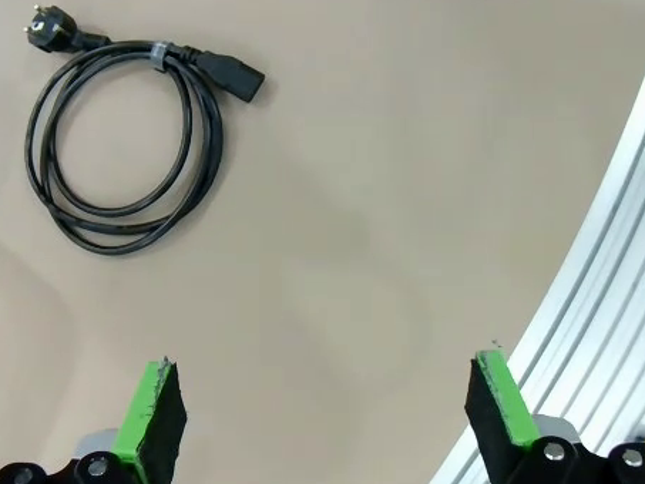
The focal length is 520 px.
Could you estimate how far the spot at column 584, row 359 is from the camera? Looks like 46.8cm.
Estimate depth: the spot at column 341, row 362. I'd say 34.1cm.
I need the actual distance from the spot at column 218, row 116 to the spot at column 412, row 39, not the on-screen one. About 14.7cm.
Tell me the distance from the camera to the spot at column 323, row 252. Looks like 34.5cm.
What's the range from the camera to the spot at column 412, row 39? It's 34.5cm away.
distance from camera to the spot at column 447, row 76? Its depth is about 34.2cm.
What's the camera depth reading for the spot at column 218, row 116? 34.3cm from the camera.
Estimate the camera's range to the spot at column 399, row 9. 34.7cm, roughly.
